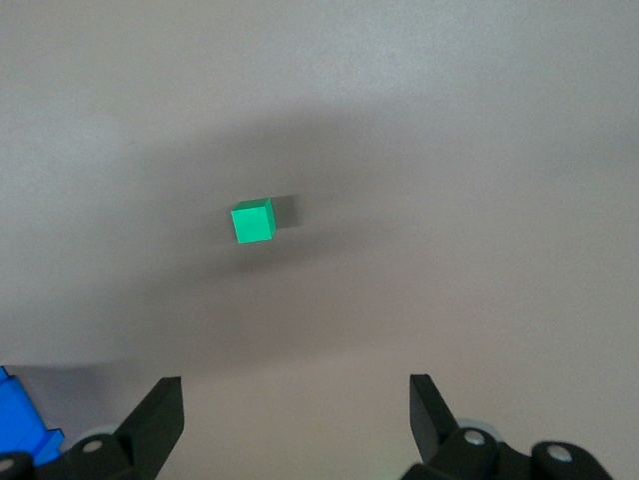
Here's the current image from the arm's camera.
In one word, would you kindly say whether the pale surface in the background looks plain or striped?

Plain

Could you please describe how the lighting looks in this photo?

Dim and uneven, with soft shadows

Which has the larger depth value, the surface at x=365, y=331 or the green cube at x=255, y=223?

the surface at x=365, y=331

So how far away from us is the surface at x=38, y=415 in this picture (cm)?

approx. 53.4 cm

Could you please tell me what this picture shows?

A small green cube rests on a plain greyish surface, with black gripper fingers at the bottom and part of a blue object at the lower left.

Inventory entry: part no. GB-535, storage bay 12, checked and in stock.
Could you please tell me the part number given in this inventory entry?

GB-535

